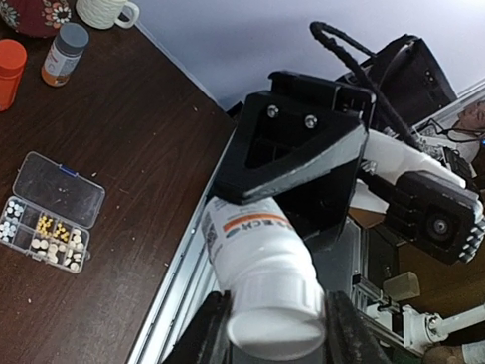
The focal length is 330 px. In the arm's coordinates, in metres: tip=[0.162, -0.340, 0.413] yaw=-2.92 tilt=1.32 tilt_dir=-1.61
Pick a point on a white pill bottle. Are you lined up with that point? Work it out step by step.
White pill bottle: pixel (260, 260)
Where the gripper would land if it went straight down: (277, 309)
Error right in the image ≈ -0.012 m
Error up in the image ≈ 0.012 m
Image right, in the arm's axes = (cos(yaw), sin(yaw)) = (cos(-2.92), sin(-2.92)) = (-0.976, -0.220)
Image up, in the arm's axes = (-sin(yaw), cos(yaw)) = (0.220, -0.976)
Move = error right × image right + error up × image up = -0.012 × (-0.976, -0.220) + 0.012 × (0.220, -0.976) = (0.014, -0.009) m
Goal = tip + move = (0.162, -0.340) + (0.014, -0.009) = (0.176, -0.349) m
Distance to move = √(0.014² + (-0.009)²) = 0.017 m
Lined up (within 0.02 m)? 0.017 < 0.02, so yes
